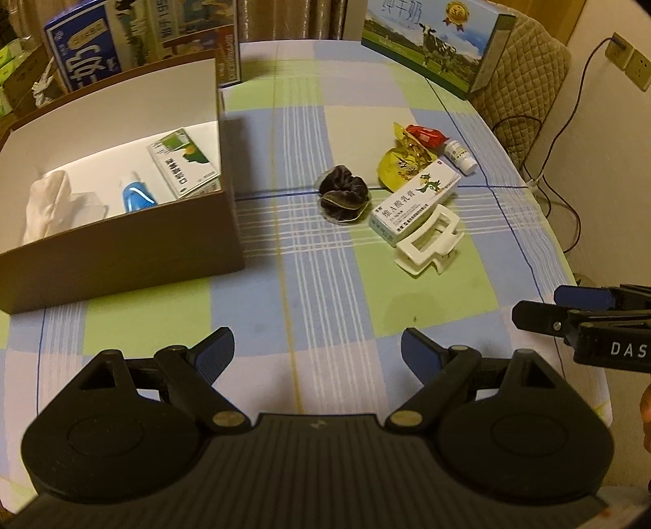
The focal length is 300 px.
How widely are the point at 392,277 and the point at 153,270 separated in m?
0.23

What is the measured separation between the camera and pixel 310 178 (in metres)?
0.35

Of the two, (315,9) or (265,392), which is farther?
(315,9)

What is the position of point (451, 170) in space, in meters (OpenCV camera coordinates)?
(0.158, -0.104, 0.330)

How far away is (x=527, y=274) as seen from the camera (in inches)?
12.18

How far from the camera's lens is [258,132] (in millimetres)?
383

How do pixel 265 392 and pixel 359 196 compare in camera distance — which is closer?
pixel 265 392

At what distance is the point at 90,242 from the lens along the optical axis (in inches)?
7.08

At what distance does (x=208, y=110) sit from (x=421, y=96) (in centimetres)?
36.2

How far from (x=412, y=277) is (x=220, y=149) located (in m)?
0.22

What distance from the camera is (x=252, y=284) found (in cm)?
28.2

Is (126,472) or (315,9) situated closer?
(126,472)

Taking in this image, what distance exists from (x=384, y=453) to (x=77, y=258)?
0.26 metres

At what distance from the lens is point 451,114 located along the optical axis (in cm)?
45.1

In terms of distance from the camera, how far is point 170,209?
18.3cm

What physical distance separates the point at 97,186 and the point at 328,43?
0.55 m

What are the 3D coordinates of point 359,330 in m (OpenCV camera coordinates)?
(0.036, 0.067, 0.267)

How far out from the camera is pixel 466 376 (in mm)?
77

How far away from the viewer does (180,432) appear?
0.05m

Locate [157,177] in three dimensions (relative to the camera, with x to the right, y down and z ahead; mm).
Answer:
(-204, -100, 333)

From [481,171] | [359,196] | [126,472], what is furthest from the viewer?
[481,171]

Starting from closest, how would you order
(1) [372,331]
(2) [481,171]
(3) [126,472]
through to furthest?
(3) [126,472] < (1) [372,331] < (2) [481,171]

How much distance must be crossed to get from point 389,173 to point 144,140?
1.132 feet
